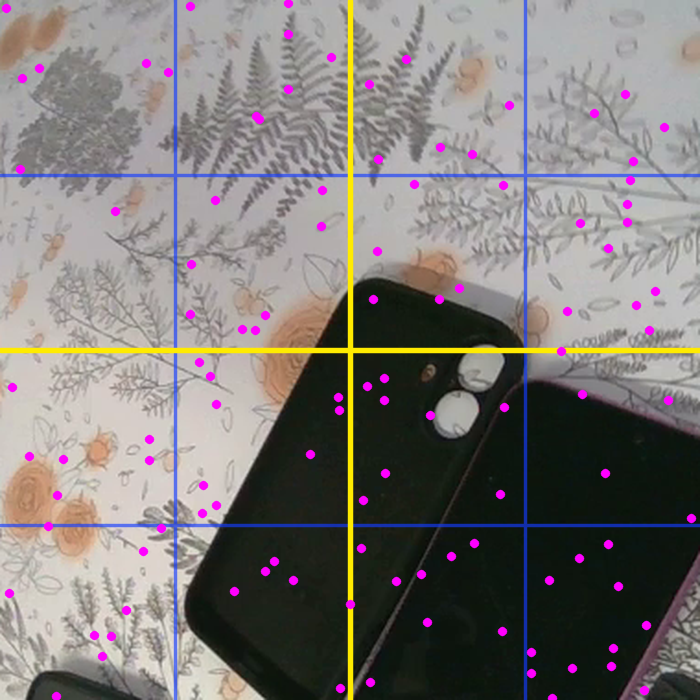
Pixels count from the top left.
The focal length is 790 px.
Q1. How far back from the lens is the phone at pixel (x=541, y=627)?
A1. 23.0 cm

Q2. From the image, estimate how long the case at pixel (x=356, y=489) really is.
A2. 15.4 cm

